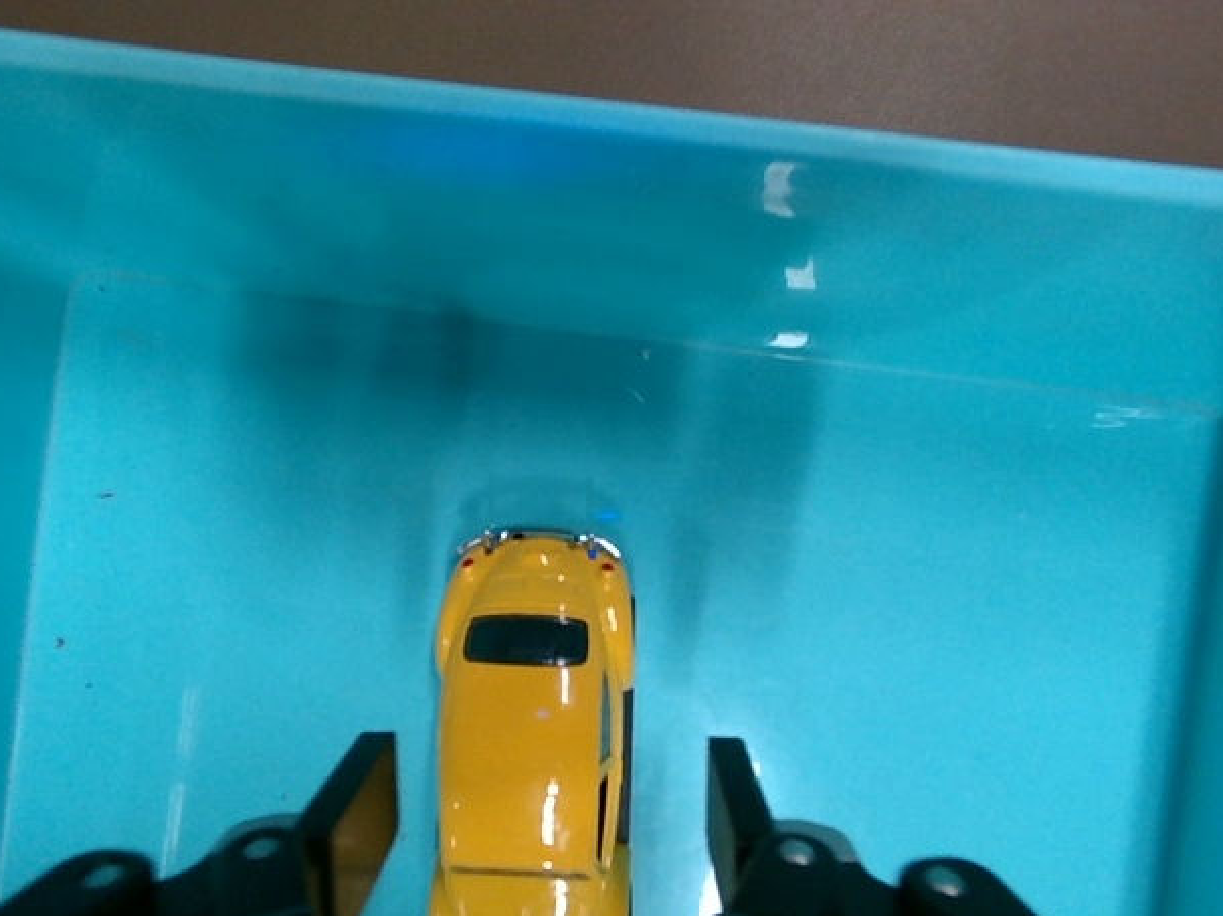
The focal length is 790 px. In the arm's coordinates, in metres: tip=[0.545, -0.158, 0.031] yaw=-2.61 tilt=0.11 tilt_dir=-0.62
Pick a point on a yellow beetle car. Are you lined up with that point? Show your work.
Yellow beetle car: pixel (532, 771)
Spot straight below the gripper: (555, 773)
Gap right in the image: about -0.003 m
Gap up in the image: about 0.002 m
Image right, in the arm's axes = (cos(yaw), sin(yaw)) = (cos(-2.61), sin(-2.61)) = (-0.862, -0.507)
Image up, in the arm's axes = (-sin(yaw), cos(yaw)) = (0.507, -0.862)
Move = gap right * image right + gap up * image up = -0.003 * (-0.862, -0.507) + 0.002 * (0.507, -0.862) = (0.004, 0.000) m
Goal = tip + move = (0.545, -0.158) + (0.004, 0.000) = (0.549, -0.158) m
Distance to move = sqrt(0.004^2 + 0.000^2) = 0.004 m
Lined up (within 0.02 m)? 0.004 < 0.02, so yes
